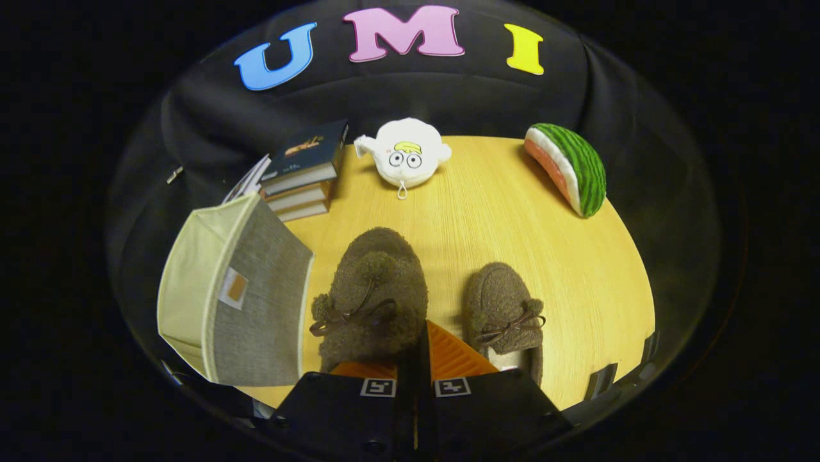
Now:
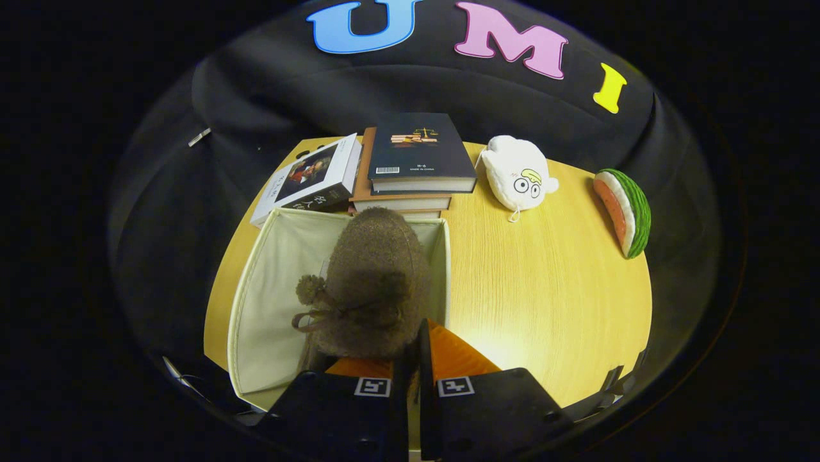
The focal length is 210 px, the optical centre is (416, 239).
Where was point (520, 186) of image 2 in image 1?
[395, 160]
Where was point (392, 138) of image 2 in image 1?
[286, 151]
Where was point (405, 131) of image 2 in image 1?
[300, 142]
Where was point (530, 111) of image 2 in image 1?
[440, 94]
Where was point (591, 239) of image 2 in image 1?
[518, 201]
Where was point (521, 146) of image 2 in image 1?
[402, 125]
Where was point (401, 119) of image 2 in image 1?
[305, 133]
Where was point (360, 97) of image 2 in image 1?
[287, 123]
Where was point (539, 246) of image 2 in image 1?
[434, 218]
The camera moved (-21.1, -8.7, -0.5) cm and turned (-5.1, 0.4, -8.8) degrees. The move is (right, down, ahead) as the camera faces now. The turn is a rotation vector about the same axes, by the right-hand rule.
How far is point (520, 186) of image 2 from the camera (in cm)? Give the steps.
Match in image 1: (395, 160)
Lens distortion: too large to triangulate
Estimated depth ≈ 35.7 cm
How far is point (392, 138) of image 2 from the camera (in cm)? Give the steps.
Match in image 1: (286, 151)
Lens distortion: too large to triangulate
Estimated depth ≈ 35.7 cm
